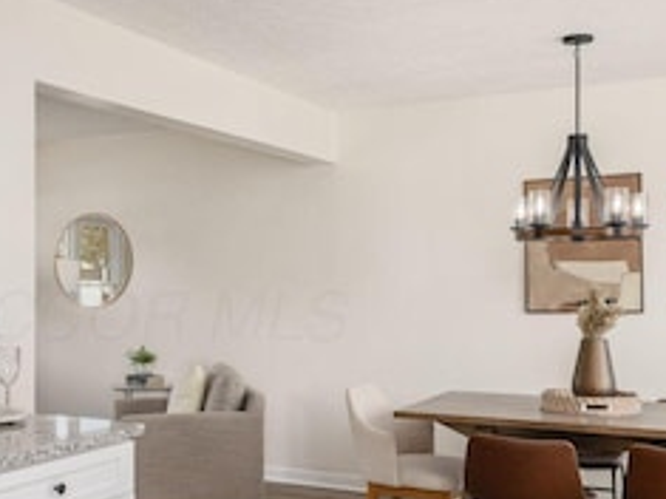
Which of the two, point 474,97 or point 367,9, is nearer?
point 367,9

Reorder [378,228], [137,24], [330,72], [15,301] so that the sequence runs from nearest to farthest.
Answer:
1. [15,301]
2. [137,24]
3. [330,72]
4. [378,228]

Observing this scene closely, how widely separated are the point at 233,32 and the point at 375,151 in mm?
2175

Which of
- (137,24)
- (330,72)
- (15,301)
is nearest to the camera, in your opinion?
(15,301)

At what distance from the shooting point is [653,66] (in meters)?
5.34

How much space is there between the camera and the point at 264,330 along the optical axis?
21.3 feet

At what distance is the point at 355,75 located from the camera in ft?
17.1

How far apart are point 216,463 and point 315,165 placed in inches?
83.1

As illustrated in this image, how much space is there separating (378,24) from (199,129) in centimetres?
104

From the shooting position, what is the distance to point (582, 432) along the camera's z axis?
13.6 feet

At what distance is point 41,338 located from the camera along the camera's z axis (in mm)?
7180

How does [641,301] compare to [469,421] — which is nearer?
[469,421]

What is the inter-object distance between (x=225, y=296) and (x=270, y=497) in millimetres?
1487

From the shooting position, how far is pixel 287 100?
564cm

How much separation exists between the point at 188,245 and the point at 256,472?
6.26 feet

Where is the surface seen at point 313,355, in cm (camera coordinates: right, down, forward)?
(-15, 72, 636)

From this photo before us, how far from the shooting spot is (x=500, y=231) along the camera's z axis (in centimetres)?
594

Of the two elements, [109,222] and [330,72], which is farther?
[109,222]

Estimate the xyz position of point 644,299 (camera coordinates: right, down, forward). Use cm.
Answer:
(170, 29, 562)

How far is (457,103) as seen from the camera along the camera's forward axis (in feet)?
19.9

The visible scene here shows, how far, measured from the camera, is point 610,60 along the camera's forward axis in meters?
5.15

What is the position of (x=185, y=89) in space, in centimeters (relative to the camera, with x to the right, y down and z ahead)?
(-72, -77, 451)

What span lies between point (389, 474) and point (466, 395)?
2.90 feet
